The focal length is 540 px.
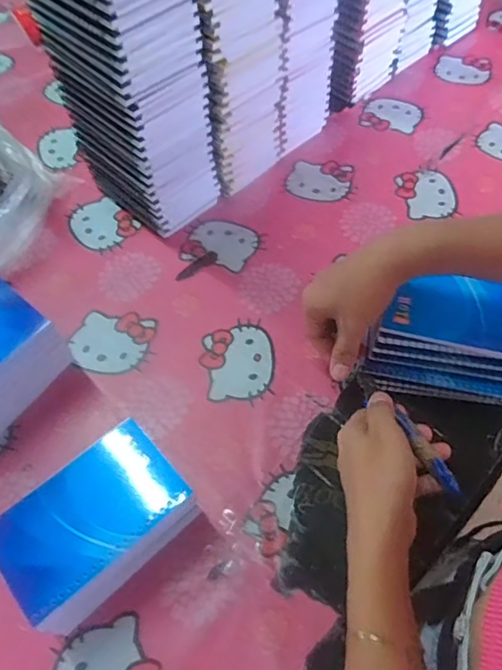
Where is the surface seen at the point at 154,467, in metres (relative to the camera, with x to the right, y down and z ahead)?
(-0.072, 0.100, 0.417)

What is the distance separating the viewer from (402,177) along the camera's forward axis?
663mm

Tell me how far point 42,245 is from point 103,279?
0.09 m

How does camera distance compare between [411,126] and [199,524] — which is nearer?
[199,524]

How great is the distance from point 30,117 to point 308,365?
0.58m

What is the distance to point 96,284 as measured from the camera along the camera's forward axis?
1.960 feet

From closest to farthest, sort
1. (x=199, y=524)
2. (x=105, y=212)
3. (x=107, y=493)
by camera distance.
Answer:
(x=107, y=493), (x=199, y=524), (x=105, y=212)

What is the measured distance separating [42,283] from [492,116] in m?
0.61

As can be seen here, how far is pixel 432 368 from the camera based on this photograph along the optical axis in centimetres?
47.0

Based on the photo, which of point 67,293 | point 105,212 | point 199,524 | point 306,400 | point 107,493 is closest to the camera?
point 107,493

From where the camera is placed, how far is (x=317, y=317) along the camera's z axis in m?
0.47

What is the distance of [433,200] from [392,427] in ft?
1.16

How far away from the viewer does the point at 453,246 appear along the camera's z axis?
1.244ft

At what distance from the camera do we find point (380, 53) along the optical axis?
709mm

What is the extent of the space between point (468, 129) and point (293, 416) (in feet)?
1.56

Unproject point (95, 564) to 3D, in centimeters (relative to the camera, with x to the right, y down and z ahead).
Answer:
(-10.6, 15.8, 38.0)

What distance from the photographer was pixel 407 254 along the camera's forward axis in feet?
1.29

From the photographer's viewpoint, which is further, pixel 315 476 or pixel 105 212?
pixel 105 212

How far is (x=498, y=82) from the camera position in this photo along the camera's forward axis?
763 millimetres

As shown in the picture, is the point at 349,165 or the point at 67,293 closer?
the point at 67,293

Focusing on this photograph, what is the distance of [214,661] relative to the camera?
39.7cm

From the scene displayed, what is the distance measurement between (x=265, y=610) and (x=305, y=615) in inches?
1.20

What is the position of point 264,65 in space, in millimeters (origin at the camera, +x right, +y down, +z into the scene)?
(15, -283, 569)
